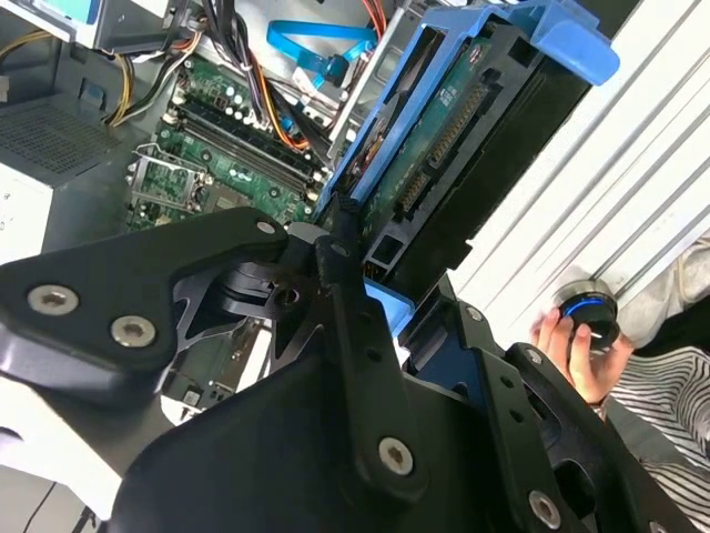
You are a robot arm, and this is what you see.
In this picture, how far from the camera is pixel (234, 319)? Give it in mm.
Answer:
106 mm
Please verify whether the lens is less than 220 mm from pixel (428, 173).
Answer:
yes
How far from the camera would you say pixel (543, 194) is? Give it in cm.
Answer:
45.2 cm
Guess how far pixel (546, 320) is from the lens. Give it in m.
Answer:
0.496 m
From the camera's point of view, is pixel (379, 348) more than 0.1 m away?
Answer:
no
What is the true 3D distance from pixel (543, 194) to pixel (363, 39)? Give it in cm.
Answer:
25.8 cm
